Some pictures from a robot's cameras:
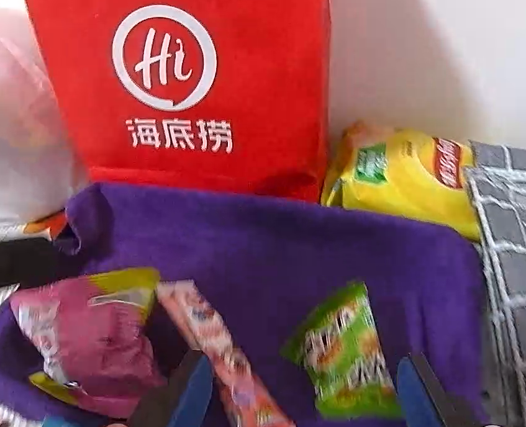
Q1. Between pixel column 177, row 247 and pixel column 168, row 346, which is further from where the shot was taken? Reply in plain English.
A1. Probably pixel column 177, row 247.

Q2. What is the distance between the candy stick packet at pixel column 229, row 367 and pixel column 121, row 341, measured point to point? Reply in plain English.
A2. Roughly 6.8 centimetres in a straight line.

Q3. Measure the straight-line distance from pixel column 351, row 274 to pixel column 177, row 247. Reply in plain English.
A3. ~14.8 centimetres

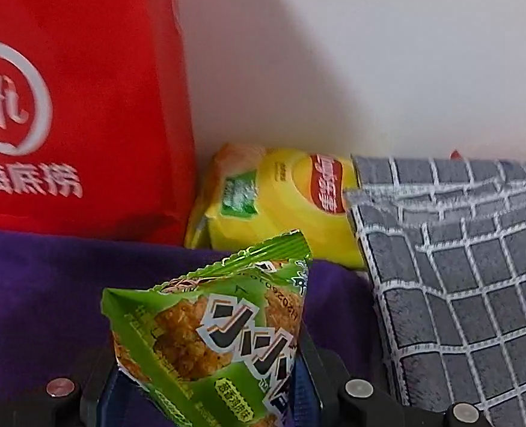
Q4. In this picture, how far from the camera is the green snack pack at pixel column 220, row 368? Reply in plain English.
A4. Around 8.1 centimetres.

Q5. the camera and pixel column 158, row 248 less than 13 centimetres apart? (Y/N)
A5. N

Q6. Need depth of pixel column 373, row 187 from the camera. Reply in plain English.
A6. Somewhere near 28.8 centimetres.

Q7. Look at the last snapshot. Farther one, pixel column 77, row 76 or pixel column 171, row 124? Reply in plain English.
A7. Pixel column 171, row 124, it's more distant.

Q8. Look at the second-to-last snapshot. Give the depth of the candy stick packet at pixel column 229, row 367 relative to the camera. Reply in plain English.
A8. It's 22.0 centimetres away.

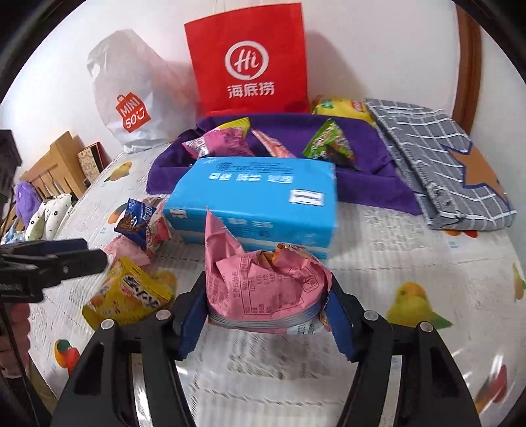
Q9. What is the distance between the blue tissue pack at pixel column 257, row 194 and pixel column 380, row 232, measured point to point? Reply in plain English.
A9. It's about 14.1 centimetres.

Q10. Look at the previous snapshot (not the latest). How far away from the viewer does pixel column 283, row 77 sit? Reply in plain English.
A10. I'd say 31.4 centimetres.

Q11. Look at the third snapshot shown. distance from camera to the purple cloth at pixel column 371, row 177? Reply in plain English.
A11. 20.3 centimetres.

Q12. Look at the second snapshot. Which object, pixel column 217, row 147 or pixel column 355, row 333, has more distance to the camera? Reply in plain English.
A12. Pixel column 217, row 147 is more distant.

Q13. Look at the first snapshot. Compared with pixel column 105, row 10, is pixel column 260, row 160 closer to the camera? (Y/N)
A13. N

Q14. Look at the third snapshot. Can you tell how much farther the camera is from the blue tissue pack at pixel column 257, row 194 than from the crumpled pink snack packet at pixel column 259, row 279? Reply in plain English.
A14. By about 7.9 centimetres.

